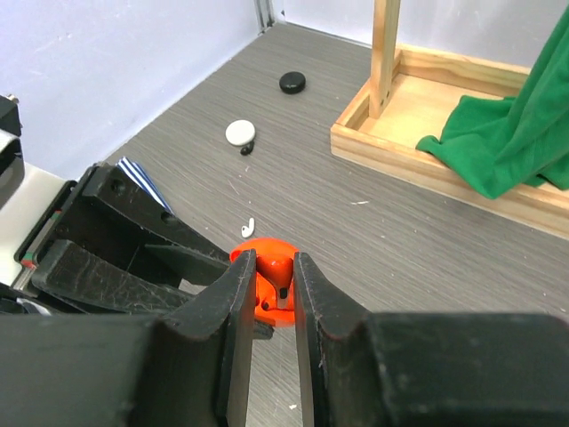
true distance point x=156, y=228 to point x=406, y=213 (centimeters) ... 36.3
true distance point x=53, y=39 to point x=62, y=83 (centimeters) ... 6.5
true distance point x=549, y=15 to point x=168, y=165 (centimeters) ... 61.5
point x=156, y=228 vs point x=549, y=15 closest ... point x=156, y=228
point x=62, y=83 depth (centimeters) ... 56.7
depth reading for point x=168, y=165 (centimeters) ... 59.0
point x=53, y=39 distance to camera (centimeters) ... 53.0
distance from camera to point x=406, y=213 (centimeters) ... 46.7
